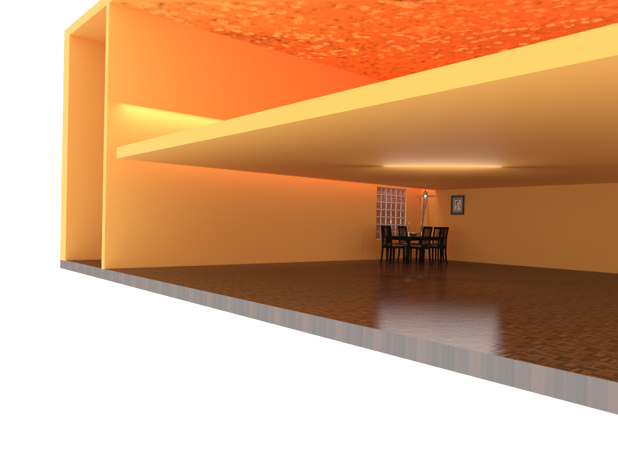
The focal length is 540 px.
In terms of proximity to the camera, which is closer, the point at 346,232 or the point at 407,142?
the point at 407,142

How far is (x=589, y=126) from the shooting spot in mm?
4753

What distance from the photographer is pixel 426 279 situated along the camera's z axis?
807cm

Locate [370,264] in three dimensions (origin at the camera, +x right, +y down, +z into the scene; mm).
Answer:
(1253, 660, 10948)

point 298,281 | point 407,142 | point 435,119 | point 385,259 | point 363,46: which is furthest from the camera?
point 385,259

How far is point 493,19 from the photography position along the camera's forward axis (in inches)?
342

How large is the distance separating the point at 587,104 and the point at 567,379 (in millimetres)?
2083

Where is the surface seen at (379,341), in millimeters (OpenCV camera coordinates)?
(537, 825, 4054)

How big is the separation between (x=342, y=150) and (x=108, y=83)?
4.21 metres

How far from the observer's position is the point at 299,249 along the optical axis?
1107 cm

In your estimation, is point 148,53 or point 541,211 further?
point 541,211

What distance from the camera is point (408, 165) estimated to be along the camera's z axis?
8082 mm

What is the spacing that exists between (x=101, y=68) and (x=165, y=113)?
2.32 meters

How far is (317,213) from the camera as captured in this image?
11.4 m

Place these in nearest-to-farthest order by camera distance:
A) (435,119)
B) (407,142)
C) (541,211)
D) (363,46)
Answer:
(435,119) → (407,142) → (363,46) → (541,211)

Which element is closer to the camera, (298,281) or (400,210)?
(298,281)

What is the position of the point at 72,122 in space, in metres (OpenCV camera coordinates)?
(-4.44, -2.04, 10.02)

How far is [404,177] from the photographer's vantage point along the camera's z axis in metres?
10.2

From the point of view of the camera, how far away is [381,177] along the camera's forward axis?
10.3 meters

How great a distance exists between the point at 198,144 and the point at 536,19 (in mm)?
6003

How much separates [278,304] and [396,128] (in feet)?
6.66

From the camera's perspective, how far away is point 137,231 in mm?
8826

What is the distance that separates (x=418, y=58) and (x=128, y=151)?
20.2 feet
